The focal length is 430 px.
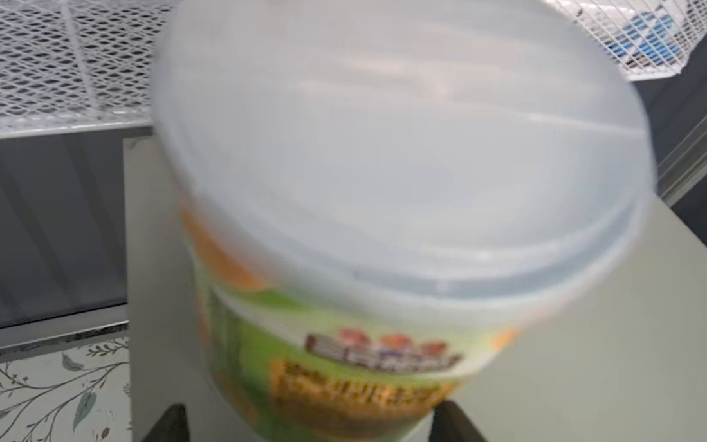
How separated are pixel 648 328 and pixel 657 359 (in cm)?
1.0

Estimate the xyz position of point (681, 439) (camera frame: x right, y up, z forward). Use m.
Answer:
(0.091, -0.056, 0.137)

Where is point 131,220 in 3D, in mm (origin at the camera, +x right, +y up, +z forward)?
(-75, 0, 139)

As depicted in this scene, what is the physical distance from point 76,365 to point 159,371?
0.403 metres

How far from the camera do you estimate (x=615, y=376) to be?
144 millimetres

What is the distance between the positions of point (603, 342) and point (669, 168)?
2.189ft

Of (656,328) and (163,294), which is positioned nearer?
(163,294)

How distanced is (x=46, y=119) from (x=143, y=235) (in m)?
0.063

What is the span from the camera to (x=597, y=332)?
0.499 ft

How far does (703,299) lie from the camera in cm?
16.9

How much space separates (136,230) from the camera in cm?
13.7

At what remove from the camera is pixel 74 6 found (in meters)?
0.124

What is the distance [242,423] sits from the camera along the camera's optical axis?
0.373 feet

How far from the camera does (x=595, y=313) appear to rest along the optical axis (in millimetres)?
156

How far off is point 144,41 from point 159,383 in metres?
0.107

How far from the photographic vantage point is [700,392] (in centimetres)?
14.7

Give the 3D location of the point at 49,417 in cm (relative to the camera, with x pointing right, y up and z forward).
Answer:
(-29.2, -17.4, 40.2)

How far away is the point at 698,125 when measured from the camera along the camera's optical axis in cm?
63.0

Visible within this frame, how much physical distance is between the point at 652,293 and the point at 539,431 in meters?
0.071
